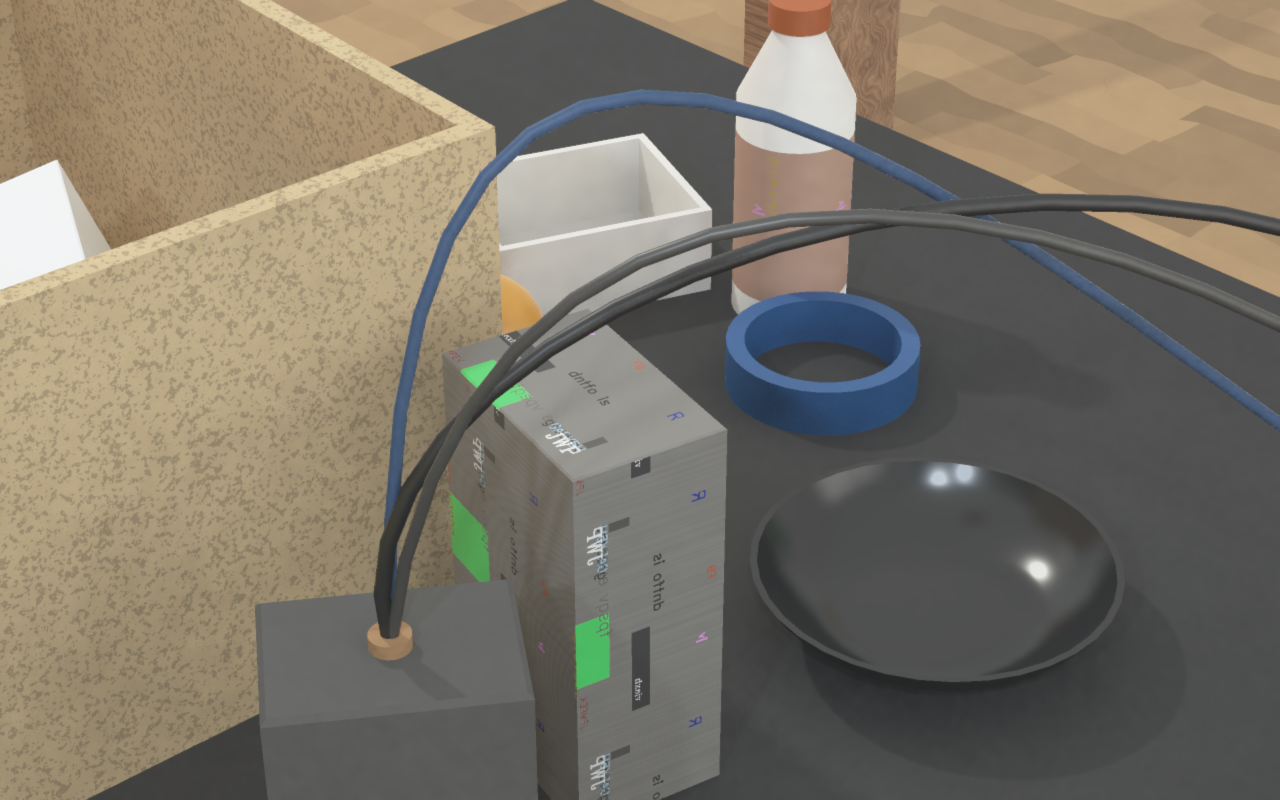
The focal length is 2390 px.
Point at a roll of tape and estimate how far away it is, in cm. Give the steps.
Pixel: (822, 398)
Edges: (726, 363), (918, 363)
Size in pixels = 918 - 726 = 192 px
Real size ≈ 9.1 cm
Depth = focal length * real size / size in pixels = 2390 * 9.1 / 192 = 113.3 cm
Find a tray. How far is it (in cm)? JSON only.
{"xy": [590, 202], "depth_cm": 129.1}
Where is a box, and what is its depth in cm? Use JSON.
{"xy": [600, 557], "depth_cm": 83.4}
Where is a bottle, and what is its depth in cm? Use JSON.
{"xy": [791, 160], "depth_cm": 115.2}
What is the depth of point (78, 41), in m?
1.15
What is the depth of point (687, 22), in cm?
302.2
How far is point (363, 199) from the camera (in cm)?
87.9
